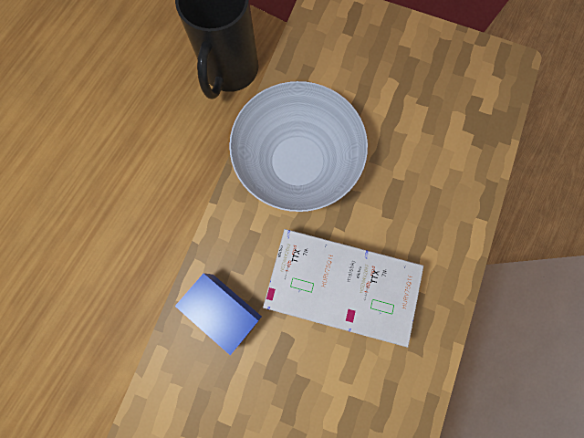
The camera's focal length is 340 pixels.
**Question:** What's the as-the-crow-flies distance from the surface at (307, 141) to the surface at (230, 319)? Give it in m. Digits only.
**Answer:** 0.220

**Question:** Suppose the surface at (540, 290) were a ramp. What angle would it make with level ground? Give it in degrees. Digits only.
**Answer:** 90

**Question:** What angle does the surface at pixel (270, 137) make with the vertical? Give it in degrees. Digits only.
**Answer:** 48

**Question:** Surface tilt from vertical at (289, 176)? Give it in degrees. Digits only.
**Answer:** 90

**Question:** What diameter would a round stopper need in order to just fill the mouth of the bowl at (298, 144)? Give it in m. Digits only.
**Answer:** 0.140

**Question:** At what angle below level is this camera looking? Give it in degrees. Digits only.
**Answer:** 79

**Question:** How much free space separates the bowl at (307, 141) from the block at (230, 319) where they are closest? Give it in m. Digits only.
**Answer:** 0.092

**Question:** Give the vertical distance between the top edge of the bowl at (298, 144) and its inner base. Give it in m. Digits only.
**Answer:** 0.050

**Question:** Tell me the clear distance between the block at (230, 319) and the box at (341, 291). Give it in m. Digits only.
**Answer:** 0.012

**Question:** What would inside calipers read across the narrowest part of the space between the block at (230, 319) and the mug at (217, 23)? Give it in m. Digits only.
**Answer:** 0.191

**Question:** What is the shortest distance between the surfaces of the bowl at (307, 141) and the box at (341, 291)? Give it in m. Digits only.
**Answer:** 0.019

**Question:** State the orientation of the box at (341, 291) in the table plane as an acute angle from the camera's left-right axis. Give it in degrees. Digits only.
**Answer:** 15

